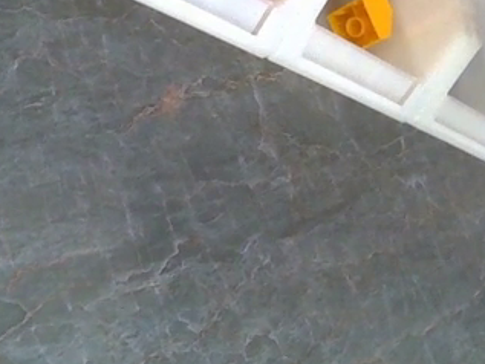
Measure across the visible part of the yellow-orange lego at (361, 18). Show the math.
Actual size ≈ 3.1 cm
Endpoints: (353, 1), (374, 43)
Apparent size = √((374 - 353)² + (43 - 1)²) = 47 px
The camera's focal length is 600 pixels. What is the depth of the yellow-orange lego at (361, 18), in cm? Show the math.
Distance = focal length × actual size / apparent size = 600 × 3.1 / 47 = 39.6 cm
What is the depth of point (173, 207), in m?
0.29
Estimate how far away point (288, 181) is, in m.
0.34
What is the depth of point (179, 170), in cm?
30.0
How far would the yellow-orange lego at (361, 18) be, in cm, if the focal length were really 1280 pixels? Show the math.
Distance = focal length × actual size / apparent size = 1280 × 3.1 / 47 = 84.4 cm
